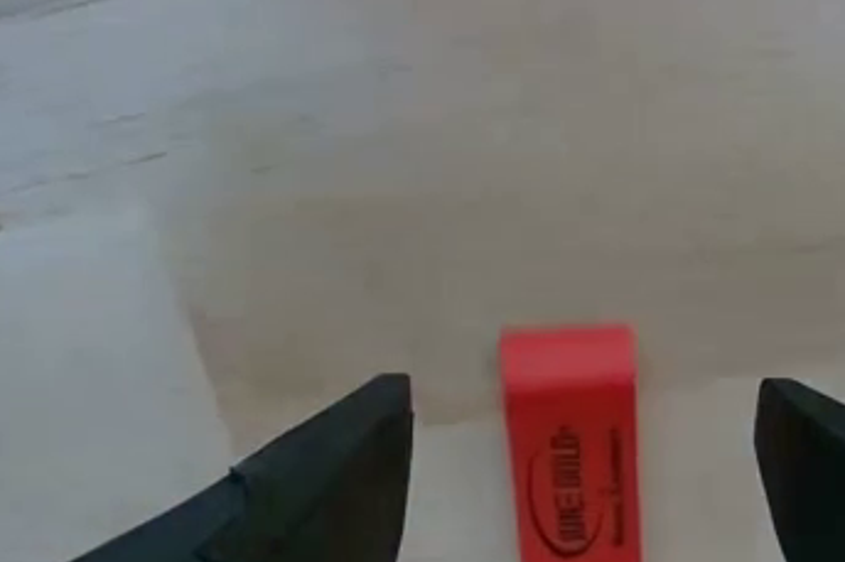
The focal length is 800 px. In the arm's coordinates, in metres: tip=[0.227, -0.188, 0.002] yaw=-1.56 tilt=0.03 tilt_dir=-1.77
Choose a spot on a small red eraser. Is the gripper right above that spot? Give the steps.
Small red eraser: pixel (571, 472)
Where the gripper would land: (588, 364)
Error right in the picture ≈ -0.003 m
Error up in the picture ≈ -0.021 m
Picture right, in the arm's axes = (cos(yaw), sin(yaw)) = (cos(-1.56), sin(-1.56)) = (0.011, -1.000)
Picture up, in the arm's axes = (-sin(yaw), cos(yaw)) = (1.000, 0.011)
Move = error right × picture right + error up × picture up = -0.003 × (0.011, -1.000) + (-0.021) × (1.000, 0.011) = (-0.021, 0.003) m
New position = tip + move = (0.227, -0.188) + (-0.021, 0.003) = (0.206, -0.185) m
Distance to move = √((-0.021)² + 0.003²) = 0.021 m
Lined up (within 0.02 m)? 0.021 ≥ 0.02, so no
